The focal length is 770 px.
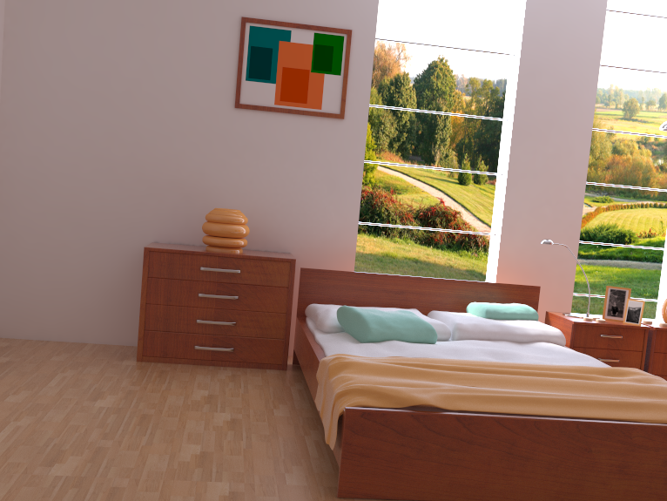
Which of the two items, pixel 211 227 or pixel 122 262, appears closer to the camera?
pixel 211 227

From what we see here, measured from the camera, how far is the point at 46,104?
4.38 meters

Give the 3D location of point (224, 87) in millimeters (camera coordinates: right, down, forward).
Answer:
(-633, -942, 4500)

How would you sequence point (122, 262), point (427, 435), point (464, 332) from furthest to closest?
point (122, 262), point (464, 332), point (427, 435)

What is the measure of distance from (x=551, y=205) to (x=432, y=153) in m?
2.14

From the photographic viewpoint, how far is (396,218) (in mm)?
6816

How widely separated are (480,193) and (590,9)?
7.65 feet

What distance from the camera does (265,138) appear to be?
179 inches

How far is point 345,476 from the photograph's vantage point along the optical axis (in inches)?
96.7

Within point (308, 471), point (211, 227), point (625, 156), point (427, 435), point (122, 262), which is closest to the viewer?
point (427, 435)

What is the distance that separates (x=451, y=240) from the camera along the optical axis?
270 inches

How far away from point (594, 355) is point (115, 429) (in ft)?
8.39

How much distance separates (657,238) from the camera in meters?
6.69

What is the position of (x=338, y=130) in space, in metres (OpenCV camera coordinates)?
(0.03, -0.71, 4.60)

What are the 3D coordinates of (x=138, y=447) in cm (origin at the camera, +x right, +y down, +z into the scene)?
(-71, 71, 278)

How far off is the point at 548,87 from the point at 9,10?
124 inches

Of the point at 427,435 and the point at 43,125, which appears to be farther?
the point at 43,125

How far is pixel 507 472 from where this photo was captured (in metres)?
2.53

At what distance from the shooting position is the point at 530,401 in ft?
8.70

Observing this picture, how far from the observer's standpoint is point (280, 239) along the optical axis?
4.60 metres

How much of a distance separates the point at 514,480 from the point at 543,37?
3072mm

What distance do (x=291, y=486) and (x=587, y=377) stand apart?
130cm

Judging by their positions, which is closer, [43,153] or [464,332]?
[464,332]
